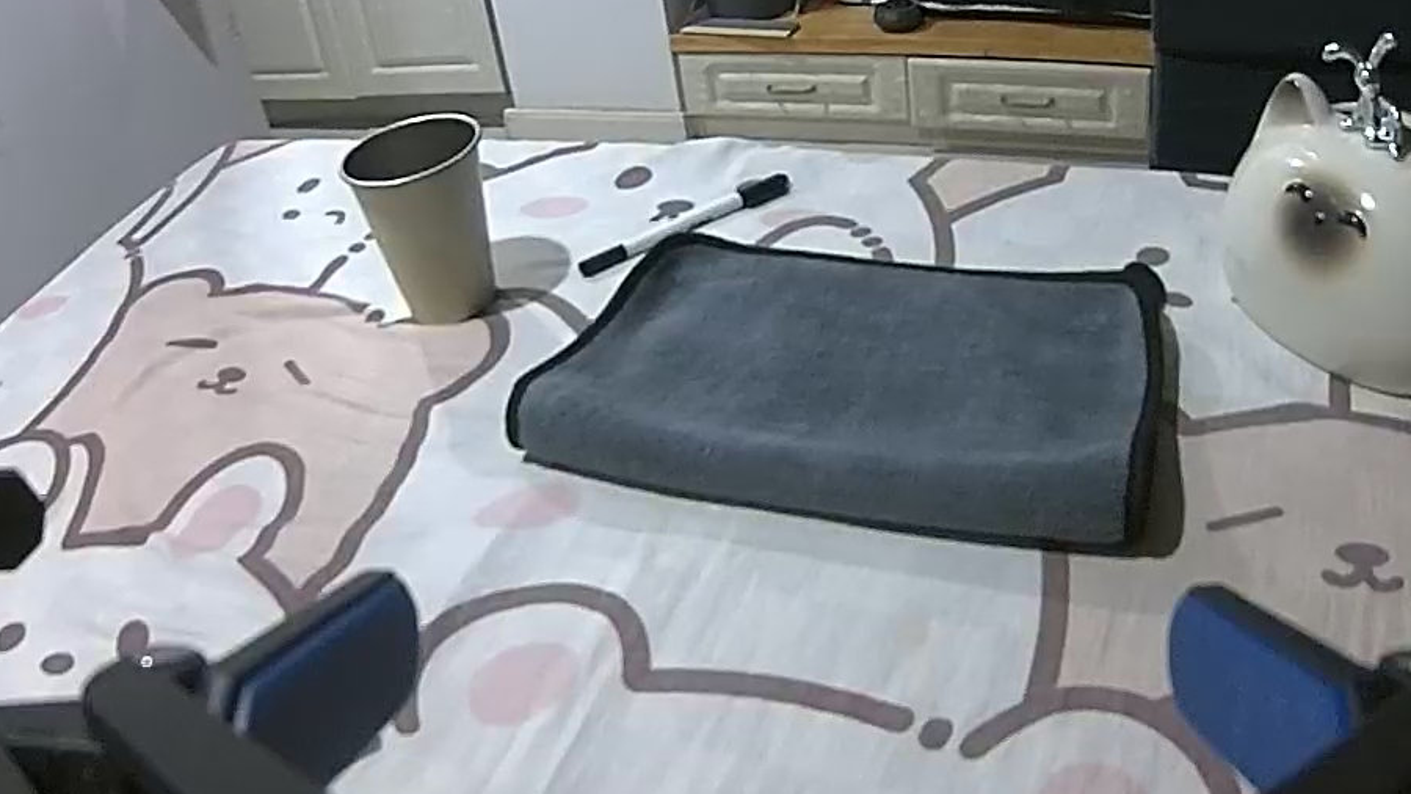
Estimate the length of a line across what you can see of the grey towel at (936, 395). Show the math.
Actual size ~ 29.6 cm
Endpoints: (538, 368), (1156, 410)
Size in the image = sqrt((1156 - 538)**2 + (410 - 368)**2) = 619 px
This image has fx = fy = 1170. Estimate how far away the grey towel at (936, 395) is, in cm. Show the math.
Depth = focal length * actual size / size in the image = 1170 * 29.6 / 619 = 55.9 cm
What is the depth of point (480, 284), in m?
0.666
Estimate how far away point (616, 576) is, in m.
0.487
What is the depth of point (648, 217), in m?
0.737
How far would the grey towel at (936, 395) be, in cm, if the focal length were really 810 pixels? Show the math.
Depth = focal length * actual size / size in the image = 810 * 29.6 / 619 = 38.7 cm
